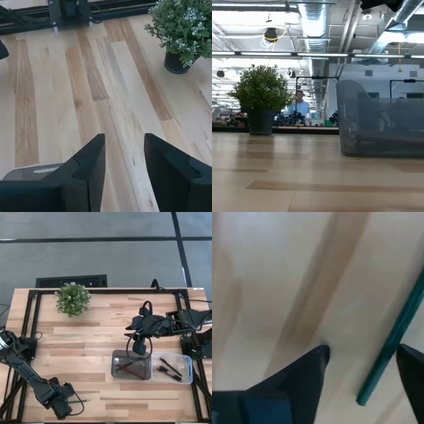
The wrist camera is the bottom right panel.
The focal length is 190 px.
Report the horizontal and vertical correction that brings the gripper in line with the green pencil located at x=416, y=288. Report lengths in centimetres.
2.5 right; 3.9 up
